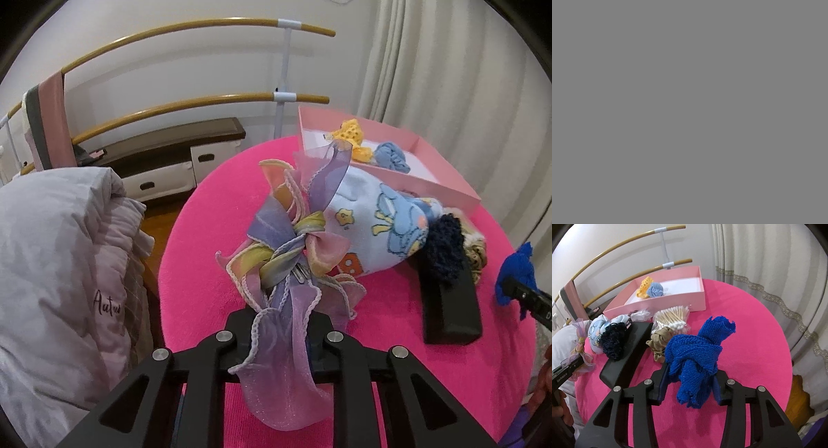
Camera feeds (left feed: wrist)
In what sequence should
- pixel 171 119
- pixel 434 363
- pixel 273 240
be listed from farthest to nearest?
1. pixel 171 119
2. pixel 434 363
3. pixel 273 240

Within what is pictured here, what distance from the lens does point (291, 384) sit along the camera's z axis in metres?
0.074

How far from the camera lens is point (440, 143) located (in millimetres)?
1019

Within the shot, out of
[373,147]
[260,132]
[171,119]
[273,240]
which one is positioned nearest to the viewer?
[273,240]

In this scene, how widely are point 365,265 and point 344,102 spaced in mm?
2119

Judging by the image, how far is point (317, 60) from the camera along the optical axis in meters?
1.338

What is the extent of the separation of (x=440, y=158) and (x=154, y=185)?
1557 mm

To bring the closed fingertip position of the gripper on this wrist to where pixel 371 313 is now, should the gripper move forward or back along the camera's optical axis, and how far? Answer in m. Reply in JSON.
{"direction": "forward", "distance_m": 0.047}

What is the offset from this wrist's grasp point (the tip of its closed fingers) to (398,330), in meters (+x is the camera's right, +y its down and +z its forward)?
(0.108, 0.050, 0.037)

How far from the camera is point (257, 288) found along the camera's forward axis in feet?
0.325

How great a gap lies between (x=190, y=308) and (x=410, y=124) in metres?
1.659

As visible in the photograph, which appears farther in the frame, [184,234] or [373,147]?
[373,147]

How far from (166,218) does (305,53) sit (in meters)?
1.690

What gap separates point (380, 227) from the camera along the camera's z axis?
15.1 cm

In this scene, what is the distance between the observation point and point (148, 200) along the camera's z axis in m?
1.382

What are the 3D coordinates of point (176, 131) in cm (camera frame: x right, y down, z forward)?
(-72.0, -72.9, 122.1)

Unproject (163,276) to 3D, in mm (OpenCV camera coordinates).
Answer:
(-114, 35, 185)

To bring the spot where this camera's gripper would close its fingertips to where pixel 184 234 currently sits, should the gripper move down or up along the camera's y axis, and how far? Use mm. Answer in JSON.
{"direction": "up", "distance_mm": 40}

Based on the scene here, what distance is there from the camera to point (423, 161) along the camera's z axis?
0.426 m

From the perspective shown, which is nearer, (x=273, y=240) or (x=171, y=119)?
(x=273, y=240)

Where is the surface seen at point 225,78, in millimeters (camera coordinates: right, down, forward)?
(-424, -1189, 1244)

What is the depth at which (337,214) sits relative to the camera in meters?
0.150

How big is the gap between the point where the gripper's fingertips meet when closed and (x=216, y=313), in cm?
6.9

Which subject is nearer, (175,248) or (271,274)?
(271,274)

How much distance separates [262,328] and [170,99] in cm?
175.4

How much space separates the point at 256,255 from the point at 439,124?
4.984ft

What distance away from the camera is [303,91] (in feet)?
5.044
